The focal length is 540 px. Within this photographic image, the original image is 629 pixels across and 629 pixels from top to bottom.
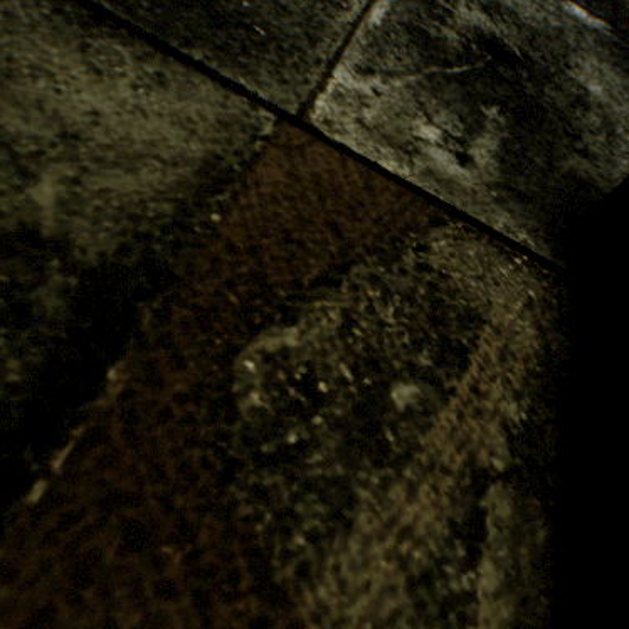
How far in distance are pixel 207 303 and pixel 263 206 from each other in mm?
667

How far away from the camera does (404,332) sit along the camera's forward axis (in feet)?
8.16

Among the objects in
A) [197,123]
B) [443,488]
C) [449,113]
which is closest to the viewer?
[443,488]

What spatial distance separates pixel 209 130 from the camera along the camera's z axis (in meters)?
2.79

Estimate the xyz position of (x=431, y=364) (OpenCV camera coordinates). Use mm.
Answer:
(524, 235, 2432)

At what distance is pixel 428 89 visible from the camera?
387cm

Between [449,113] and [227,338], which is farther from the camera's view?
[449,113]

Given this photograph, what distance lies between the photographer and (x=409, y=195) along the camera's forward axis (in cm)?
311

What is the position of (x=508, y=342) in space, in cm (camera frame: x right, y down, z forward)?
(96, 15, 272)

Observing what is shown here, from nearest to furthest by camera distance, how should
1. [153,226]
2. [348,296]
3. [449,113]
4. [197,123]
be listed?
[153,226] < [348,296] < [197,123] < [449,113]

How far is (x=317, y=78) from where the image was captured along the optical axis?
3435 mm

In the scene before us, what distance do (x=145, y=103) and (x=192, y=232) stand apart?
0.80 metres

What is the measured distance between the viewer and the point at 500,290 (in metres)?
2.93

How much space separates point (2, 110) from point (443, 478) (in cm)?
237

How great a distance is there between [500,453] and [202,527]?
4.35ft

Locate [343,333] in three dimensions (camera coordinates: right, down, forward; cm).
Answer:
(13, 10, 234)

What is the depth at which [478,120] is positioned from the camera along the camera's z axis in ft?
12.8

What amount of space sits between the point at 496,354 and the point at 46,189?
2108 millimetres

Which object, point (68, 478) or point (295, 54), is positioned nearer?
point (68, 478)

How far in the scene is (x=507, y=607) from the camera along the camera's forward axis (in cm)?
186

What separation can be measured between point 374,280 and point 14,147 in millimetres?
1619

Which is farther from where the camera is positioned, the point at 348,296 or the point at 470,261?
the point at 470,261

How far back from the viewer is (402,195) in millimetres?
3085
